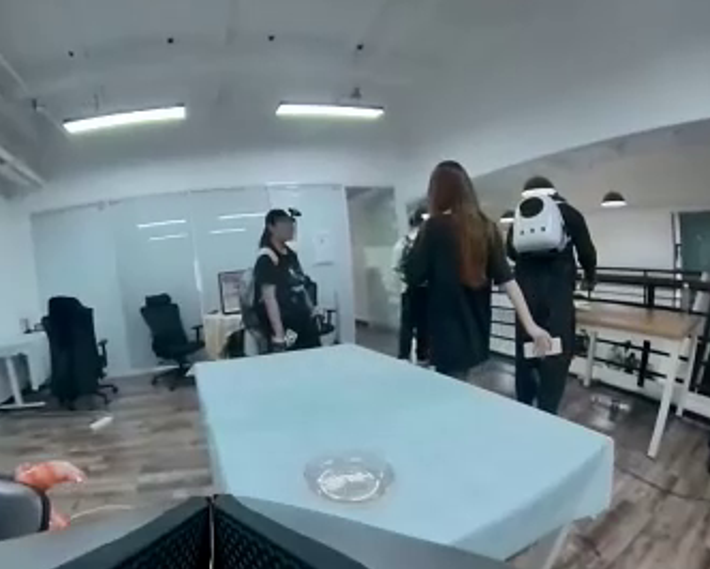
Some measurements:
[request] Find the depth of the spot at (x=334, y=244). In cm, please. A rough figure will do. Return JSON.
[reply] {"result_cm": 456}
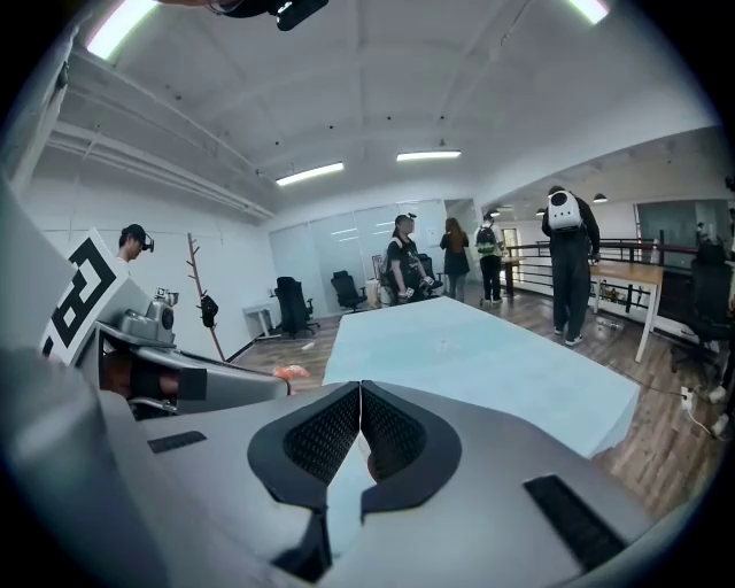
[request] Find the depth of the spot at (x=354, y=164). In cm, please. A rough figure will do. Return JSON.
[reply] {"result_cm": 339}
